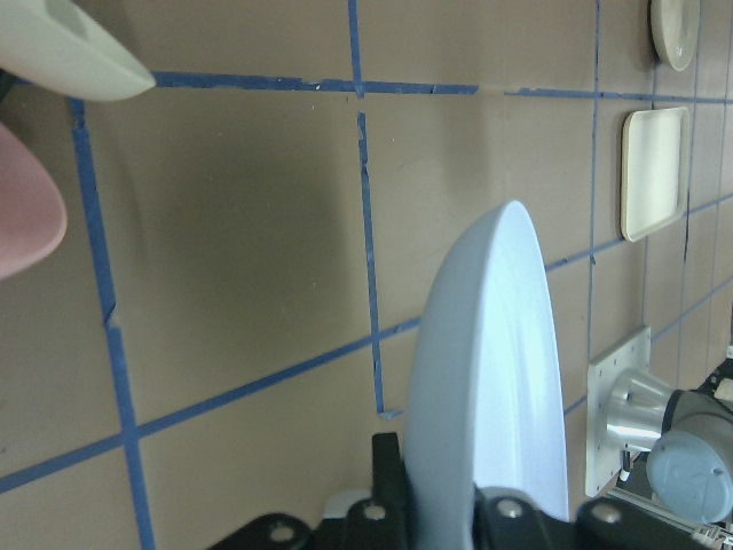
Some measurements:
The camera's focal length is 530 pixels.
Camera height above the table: 37 cm.
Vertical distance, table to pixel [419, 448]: 29 cm.
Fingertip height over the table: 27 cm.
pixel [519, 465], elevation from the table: 26 cm.
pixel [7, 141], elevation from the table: 4 cm.
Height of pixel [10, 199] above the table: 7 cm.
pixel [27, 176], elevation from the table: 6 cm.
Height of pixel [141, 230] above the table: 0 cm.
